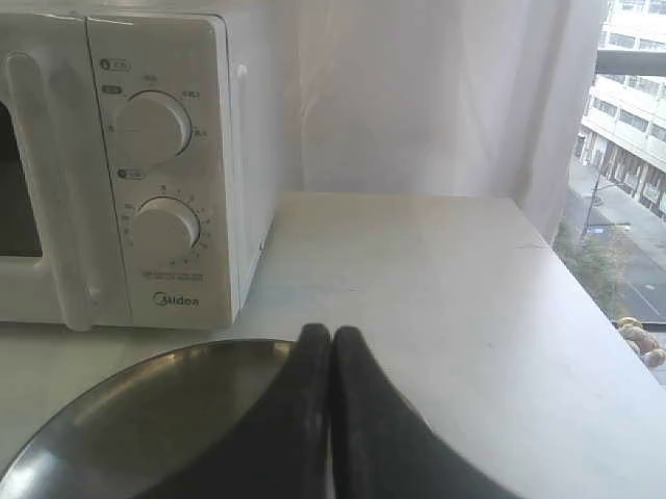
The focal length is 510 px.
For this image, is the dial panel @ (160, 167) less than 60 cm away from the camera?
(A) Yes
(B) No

A

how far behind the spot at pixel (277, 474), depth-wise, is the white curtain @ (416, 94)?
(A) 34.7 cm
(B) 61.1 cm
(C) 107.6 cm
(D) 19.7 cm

B

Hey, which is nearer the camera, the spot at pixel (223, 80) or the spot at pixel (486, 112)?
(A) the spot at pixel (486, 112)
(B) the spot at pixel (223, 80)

B

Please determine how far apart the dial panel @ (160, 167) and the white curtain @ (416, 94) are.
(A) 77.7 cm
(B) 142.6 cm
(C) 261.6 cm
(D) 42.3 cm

D

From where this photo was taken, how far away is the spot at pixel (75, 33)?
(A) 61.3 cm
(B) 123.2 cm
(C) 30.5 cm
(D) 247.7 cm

C

